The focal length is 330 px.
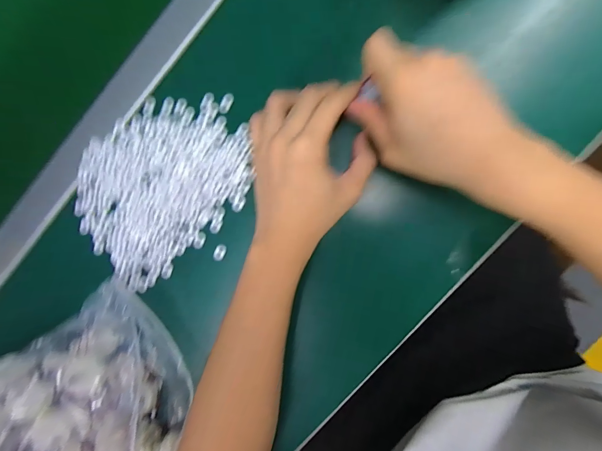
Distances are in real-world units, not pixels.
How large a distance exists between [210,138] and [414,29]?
8.66 inches

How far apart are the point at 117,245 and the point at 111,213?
34mm

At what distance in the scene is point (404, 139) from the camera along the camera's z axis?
9.51 inches

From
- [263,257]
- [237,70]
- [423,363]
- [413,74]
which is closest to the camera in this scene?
[413,74]

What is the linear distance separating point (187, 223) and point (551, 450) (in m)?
0.386

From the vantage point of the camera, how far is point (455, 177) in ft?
0.790

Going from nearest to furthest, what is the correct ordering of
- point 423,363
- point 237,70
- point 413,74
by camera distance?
point 413,74 < point 237,70 < point 423,363

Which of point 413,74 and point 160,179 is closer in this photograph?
point 413,74

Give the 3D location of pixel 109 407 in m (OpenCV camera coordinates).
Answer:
(-0.182, 0.174, 0.312)

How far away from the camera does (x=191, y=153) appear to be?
323mm

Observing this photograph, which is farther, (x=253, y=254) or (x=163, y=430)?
(x=163, y=430)

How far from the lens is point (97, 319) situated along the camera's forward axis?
312 mm

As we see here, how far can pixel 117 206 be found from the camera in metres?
0.338

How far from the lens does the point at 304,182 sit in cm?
25.5

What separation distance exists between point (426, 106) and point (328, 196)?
97 mm

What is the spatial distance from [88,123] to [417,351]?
0.500 metres

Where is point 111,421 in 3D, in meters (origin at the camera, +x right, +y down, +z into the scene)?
(-0.180, 0.188, 0.312)

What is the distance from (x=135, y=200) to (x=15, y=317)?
0.272 m

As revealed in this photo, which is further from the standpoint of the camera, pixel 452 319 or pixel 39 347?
pixel 452 319

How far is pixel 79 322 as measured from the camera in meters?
0.305

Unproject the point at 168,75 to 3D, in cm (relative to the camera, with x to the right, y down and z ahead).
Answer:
(-13.0, -14.8, 32.2)

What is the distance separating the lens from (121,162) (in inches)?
13.14

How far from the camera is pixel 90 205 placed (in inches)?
13.43
